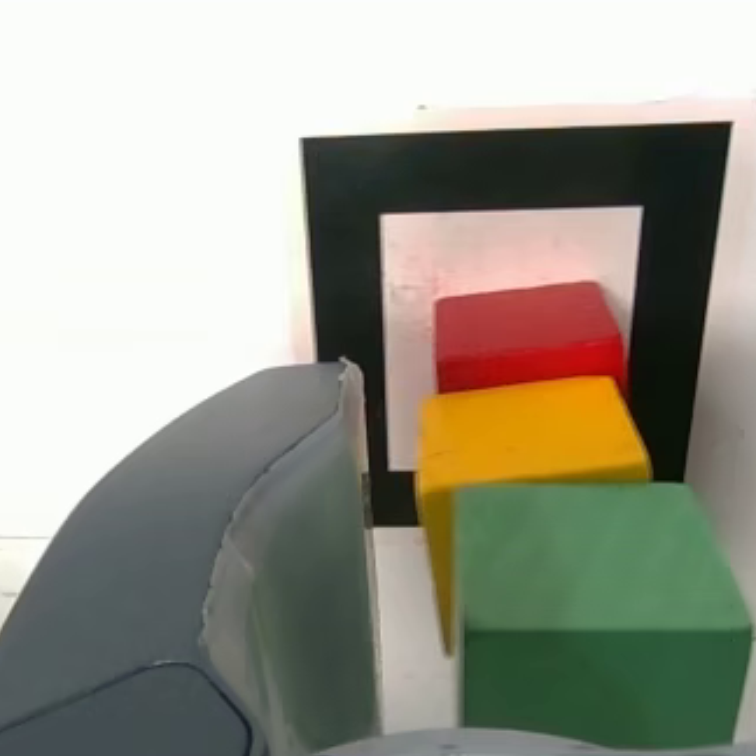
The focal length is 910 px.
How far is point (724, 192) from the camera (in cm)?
20.9
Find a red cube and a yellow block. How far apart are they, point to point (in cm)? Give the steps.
Red cube: at (514, 337), depth ≈ 19.7 cm
Yellow block: at (568, 430), depth ≈ 17.4 cm
Difference across the image ≈ 2.2 cm
Depth difference = 19.7 - 17.4 = 2.3 cm
Straight-line distance = √(difference across the image² + depth difference²) = √(2.2² + 2.3²) = 3.2 cm
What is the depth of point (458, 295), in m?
0.224
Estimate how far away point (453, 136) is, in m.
0.207
